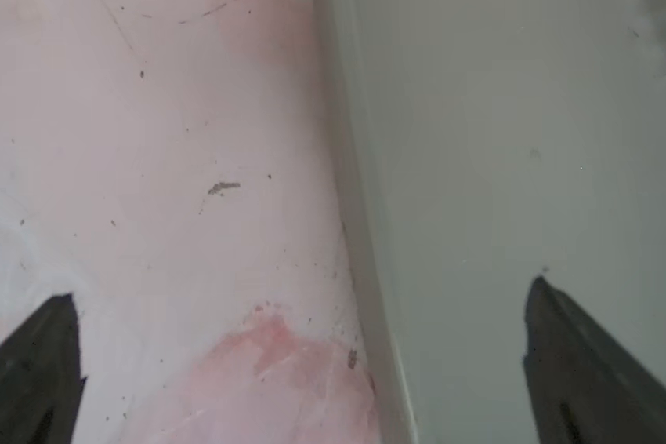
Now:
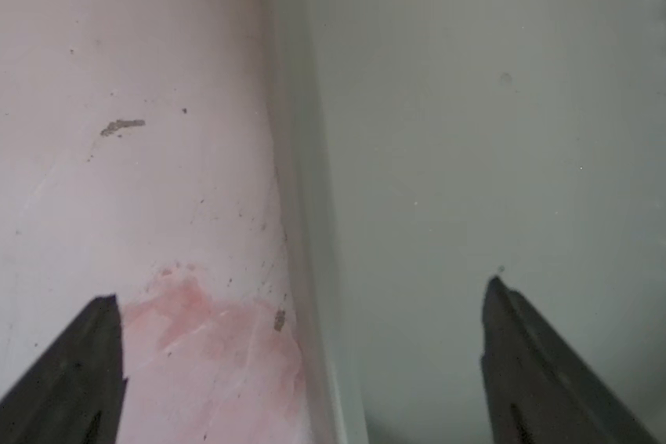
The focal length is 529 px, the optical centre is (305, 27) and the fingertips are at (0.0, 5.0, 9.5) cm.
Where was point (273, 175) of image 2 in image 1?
[340, 231]
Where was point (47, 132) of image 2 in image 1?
[170, 190]
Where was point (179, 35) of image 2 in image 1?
[263, 118]
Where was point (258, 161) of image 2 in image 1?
[328, 219]
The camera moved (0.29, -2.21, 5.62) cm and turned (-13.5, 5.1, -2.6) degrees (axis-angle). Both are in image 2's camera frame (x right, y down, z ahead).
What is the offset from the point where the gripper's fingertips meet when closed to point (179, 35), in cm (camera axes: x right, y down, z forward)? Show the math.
In image 1: (263, 118)
Lens distortion: small, but non-square pixels can throw off triangulation
Depth by eye ≈ 18.4 cm
Right of the camera = (x − centre x) × depth / focal length = (179 − 305) × 18.4 / 529 = -4.4 cm
Down from the camera = (y − centre y) × depth / focal length = (35 − 27) × 18.4 / 529 = 0.3 cm
Offset = (right, down, depth) − fingertips = (-4.4, 0.3, 18.4) − (0.0, 5.0, 9.5) = (-4.4, -4.7, 8.9) cm
If I closed now, would that point be between the fingertips? no
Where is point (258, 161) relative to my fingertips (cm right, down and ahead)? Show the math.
In image 1: (328, 219)
Lens distortion: small, but non-square pixels can throw off triangulation
Depth by eye ≈ 18.8 cm
Right of the camera ≈ -1.7 cm
Down from the camera ≈ 4.5 cm
Offset = (right, down, depth) − fingertips = (-1.7, 4.5, 18.8) − (0.0, 5.0, 9.5) = (-1.7, -0.5, 9.3) cm
If I closed now, would that point be between the fingertips? no
